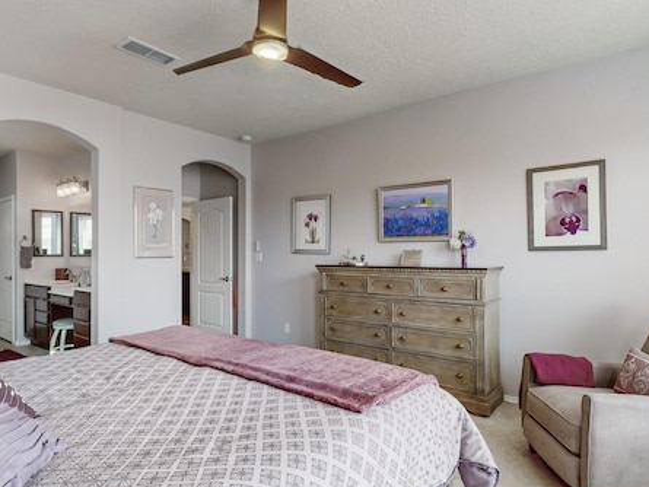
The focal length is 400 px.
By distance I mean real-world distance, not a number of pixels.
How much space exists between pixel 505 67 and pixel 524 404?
8.18 ft

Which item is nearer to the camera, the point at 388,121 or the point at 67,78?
the point at 67,78

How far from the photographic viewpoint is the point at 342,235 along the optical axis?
4498 mm

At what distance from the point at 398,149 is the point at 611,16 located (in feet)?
6.26

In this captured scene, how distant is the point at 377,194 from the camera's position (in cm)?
424

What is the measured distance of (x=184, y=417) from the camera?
4.58 feet

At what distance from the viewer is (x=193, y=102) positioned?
388 cm

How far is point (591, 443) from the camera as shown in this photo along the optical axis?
1.91m

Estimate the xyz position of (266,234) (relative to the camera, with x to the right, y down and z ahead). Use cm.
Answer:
(-76, -12, 521)

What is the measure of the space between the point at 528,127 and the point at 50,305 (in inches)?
220

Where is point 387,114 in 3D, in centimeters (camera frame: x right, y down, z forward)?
(64, -132, 420)

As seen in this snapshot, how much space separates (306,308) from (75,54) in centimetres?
326

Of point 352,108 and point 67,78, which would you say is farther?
point 352,108

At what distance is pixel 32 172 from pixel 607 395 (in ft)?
22.4

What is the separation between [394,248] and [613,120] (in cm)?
201

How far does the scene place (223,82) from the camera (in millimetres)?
3426

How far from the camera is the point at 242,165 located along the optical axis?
17.4 ft

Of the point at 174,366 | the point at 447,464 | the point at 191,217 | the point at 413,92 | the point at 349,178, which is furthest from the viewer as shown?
the point at 191,217

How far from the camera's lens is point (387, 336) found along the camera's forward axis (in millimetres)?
3582

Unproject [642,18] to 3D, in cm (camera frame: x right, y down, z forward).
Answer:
(197, -139, 259)

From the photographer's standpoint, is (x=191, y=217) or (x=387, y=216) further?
(x=191, y=217)

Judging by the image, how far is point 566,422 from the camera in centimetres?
207

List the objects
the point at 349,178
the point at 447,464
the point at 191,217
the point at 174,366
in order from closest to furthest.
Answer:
the point at 447,464 < the point at 174,366 < the point at 349,178 < the point at 191,217
